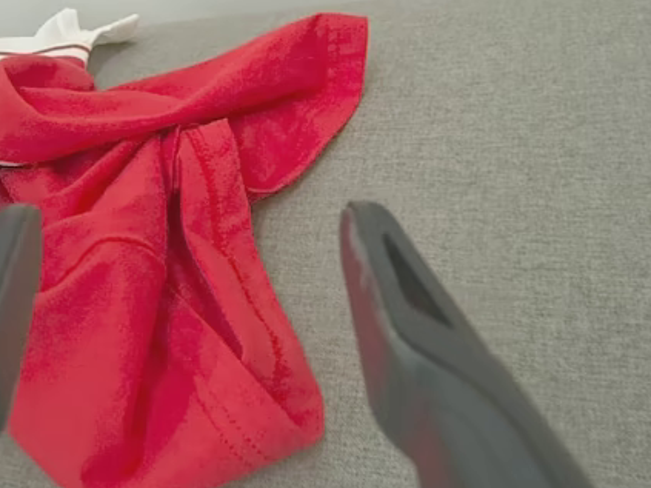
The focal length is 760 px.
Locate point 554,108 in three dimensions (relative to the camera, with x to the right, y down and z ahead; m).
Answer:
(0.088, -0.053, 0.303)

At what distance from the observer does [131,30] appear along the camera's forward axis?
0.435 metres

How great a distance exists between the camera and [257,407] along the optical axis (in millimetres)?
216

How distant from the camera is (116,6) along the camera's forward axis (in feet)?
1.986

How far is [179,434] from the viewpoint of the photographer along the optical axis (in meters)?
0.218

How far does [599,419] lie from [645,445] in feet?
0.039

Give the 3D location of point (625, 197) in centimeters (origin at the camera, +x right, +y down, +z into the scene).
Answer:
(9.8, -1.6, 26.5)

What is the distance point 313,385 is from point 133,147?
114mm

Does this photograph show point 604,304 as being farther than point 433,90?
No

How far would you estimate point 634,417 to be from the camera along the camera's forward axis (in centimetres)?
21.7

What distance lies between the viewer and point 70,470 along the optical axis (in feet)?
0.699

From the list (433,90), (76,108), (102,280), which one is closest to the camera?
(102,280)

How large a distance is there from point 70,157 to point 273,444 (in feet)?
0.445

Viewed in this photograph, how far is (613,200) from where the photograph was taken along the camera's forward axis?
0.265 meters

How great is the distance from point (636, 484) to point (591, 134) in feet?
0.428

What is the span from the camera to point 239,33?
411 millimetres

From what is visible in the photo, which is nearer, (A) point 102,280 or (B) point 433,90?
(A) point 102,280

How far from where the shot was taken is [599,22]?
0.344m

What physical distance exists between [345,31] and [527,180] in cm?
9.9

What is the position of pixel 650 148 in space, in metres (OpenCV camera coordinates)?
(0.112, -0.034, 0.280)

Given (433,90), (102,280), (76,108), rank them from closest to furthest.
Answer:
(102,280) → (76,108) → (433,90)

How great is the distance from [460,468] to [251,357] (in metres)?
0.152

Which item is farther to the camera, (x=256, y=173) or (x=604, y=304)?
(x=256, y=173)
